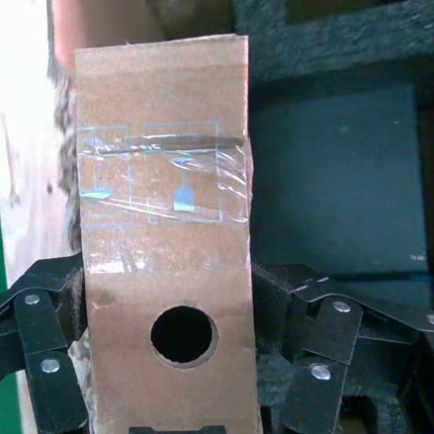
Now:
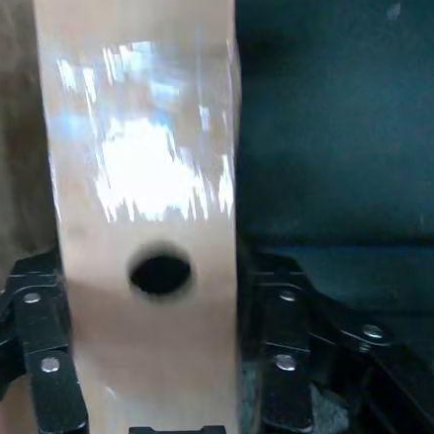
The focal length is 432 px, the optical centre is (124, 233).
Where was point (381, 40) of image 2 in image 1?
[338, 146]
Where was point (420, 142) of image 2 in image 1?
[370, 209]
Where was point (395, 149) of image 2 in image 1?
[355, 214]
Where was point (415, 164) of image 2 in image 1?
[368, 223]
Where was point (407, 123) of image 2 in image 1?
[360, 197]
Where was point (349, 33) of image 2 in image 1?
[318, 142]
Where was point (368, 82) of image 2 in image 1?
[333, 172]
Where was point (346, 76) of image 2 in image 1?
[319, 168]
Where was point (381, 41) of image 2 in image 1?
[338, 147]
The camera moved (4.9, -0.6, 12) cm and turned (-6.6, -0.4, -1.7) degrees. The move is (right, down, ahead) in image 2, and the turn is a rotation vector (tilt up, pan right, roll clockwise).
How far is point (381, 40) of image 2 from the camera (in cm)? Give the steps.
In image 1: (338, 146)
Lens distortion: small
Without the rotation = (338, 146) rotated by (6.6, 0.4, 1.7) degrees = (352, 99)
Disparity in y = 99 − 40 = 59 px
Pixels from centre = 99 − 233 = -134 px
Depth = (focal length × move down − pixels from centre × move ahead) / disparity = (432 × (-0.6) − (-134) × 12) / 59 = (-259.2 − (-1608)) / 59 = 1348.8 / 59 = 22.9 cm
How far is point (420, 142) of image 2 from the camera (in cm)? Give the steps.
In image 1: (370, 209)
Lens distortion: small
Without the rotation = (370, 209) rotated by (6.6, 0.4, 1.7) degrees = (378, 166)
Disparity in x = 378 − 420 = -42 px
Pixels from centre = 378 − 124 = 254 px
Depth = (focal length × move right − pixels from centre × move ahead) / disparity = (432 × 4.9 − 254 × 12) / (-42) = (2116.8 − 3048) / (-42) = -931.2 / (-42) = 22.2 cm
